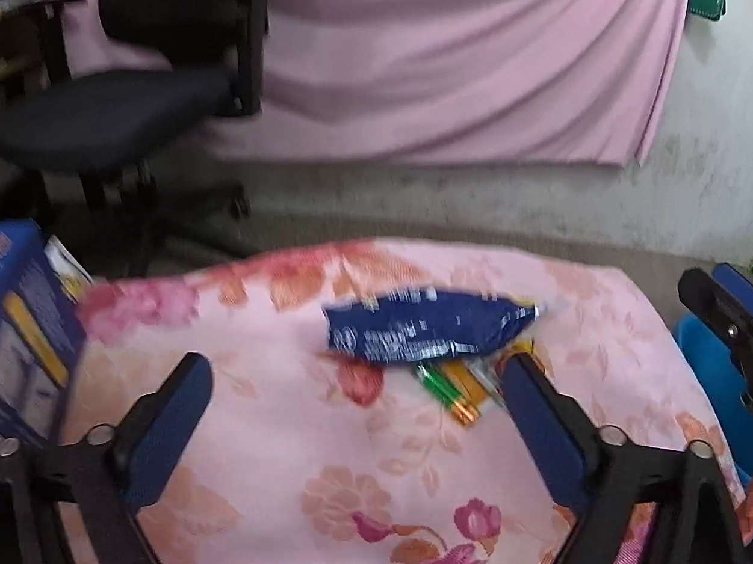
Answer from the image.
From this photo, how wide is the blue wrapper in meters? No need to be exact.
0.04 m
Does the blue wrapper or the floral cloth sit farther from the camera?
The blue wrapper
